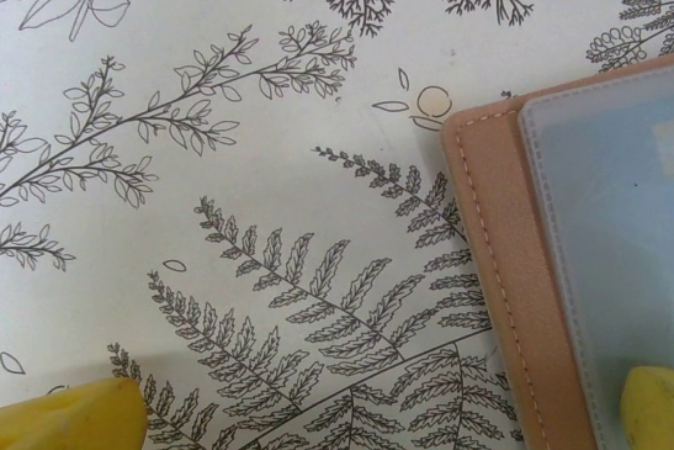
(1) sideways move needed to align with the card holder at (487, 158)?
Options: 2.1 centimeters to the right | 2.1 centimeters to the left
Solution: 2.1 centimeters to the right
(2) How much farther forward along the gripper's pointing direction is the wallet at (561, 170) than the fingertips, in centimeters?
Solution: 2.0 centimeters
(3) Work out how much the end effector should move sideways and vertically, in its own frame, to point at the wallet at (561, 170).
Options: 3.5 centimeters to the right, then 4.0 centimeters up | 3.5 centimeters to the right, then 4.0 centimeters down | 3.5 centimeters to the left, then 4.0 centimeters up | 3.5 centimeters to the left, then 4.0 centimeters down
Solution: 3.5 centimeters to the right, then 4.0 centimeters up
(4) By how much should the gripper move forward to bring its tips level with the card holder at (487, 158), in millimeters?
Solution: 24 millimeters
